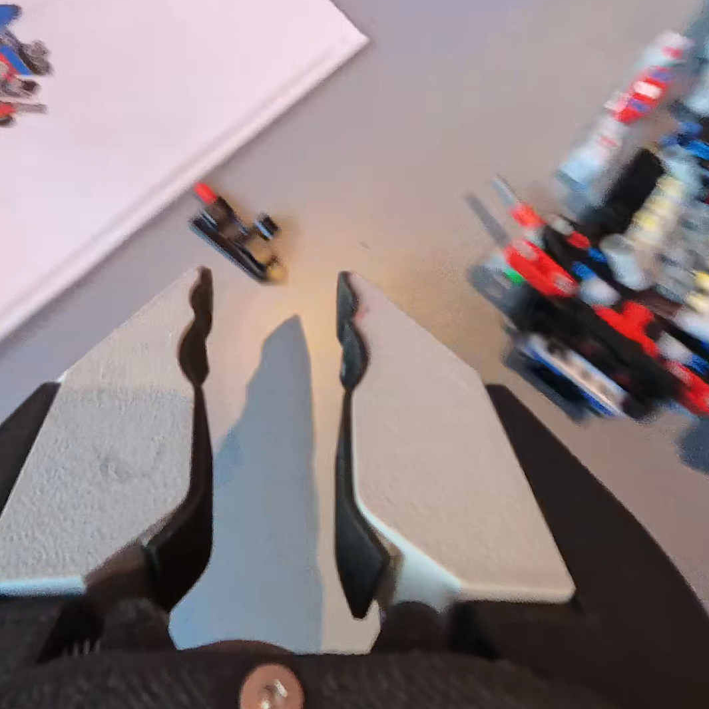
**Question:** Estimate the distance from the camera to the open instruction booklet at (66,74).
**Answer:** 17.5 cm

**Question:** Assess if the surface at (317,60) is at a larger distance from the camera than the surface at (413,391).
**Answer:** Yes

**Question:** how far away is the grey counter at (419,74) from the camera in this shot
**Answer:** 21.4 cm

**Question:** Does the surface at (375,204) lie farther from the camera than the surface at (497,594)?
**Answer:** Yes

